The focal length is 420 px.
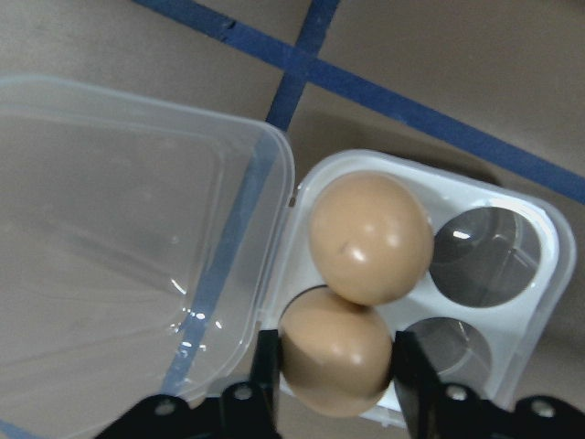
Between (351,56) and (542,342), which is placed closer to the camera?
(351,56)

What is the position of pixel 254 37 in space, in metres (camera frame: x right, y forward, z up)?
(-0.017, 0.171, 0.074)

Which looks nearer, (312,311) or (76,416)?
(312,311)

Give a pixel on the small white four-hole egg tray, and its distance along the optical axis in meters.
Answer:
(539, 303), 0.159 meters

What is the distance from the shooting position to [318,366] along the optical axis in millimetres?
137

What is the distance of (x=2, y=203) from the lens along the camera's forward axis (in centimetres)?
19.5

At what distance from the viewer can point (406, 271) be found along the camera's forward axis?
131mm

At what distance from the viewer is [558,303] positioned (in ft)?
0.625

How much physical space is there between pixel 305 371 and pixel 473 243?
92 millimetres

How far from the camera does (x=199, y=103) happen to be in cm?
17.8

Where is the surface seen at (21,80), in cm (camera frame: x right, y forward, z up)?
(-11.8, 18.0, 5.9)

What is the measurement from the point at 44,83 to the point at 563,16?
0.212 metres

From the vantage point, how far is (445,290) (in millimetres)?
170

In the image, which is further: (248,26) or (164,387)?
(164,387)

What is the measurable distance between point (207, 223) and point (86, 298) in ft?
0.238

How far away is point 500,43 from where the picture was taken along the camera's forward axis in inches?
6.52

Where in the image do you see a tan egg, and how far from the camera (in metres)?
(335, 351), 0.136 metres

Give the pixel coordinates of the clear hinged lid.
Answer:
(120, 248)

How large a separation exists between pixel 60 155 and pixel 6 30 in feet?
0.178

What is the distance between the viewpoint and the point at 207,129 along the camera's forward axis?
0.589 feet
